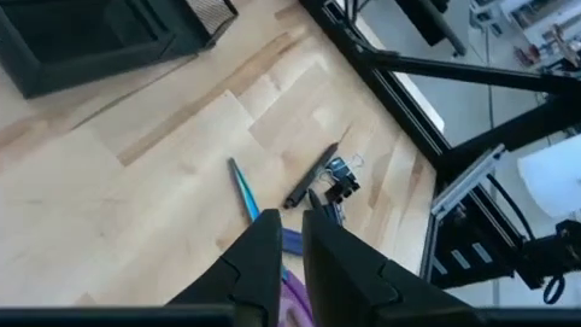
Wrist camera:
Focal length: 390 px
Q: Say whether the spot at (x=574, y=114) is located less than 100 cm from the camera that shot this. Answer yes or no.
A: yes
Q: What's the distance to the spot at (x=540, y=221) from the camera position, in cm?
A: It's about 362.3 cm away.
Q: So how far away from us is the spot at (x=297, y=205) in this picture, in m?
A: About 0.386 m from the camera.
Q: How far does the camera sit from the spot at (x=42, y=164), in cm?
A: 23.8 cm, roughly.
